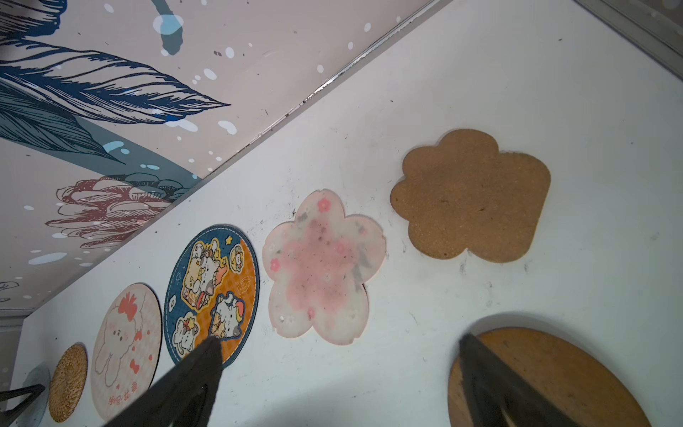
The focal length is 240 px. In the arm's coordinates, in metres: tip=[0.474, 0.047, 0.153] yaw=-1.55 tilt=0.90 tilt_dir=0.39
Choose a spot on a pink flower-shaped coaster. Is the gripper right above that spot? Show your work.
Pink flower-shaped coaster: at (326, 251)
Going straight down, the gripper lands at: (406, 325)
Offset right in the picture ≈ -0.081 m
Offset up in the picture ≈ 0.068 m
Picture right, in the arm's axes = (cos(yaw), sin(yaw)) = (cos(-1.55), sin(-1.55)) = (0.021, -1.000)
Picture up, in the arm's axes = (-sin(yaw), cos(yaw)) = (1.000, 0.021)
Move = offset right · picture right + offset up · picture up = -0.081 · (0.021, -1.000) + 0.068 · (1.000, 0.021) = (0.066, 0.082) m
Goal = tip + move = (0.474, 0.047) + (0.066, 0.082) = (0.540, 0.129) m
Distance to move = √(0.066² + 0.082²) = 0.105 m
Lined up (within 0.02 m)? 0.105 ≥ 0.02, so no
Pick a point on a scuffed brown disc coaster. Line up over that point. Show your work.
Scuffed brown disc coaster: at (558, 369)
Going straight down, the gripper lands at: (406, 325)
Offset right in the picture ≈ 0.100 m
Offset up in the picture ≈ -0.022 m
Picture right, in the arm's axes = (cos(yaw), sin(yaw)) = (cos(-1.55), sin(-1.55)) = (0.021, -1.000)
Picture up, in the arm's axes = (-sin(yaw), cos(yaw)) = (1.000, 0.021)
Move = offset right · picture right + offset up · picture up = 0.100 · (0.021, -1.000) + (-0.022) · (1.000, 0.021) = (-0.020, -0.100) m
Goal = tip + move = (0.474, 0.047) + (-0.020, -0.100) = (0.454, -0.053) m
Distance to move = √((-0.020)² + (-0.100)²) = 0.102 m
Lined up to begin with (within 0.02 m)? 0.102 ≥ 0.02, so no
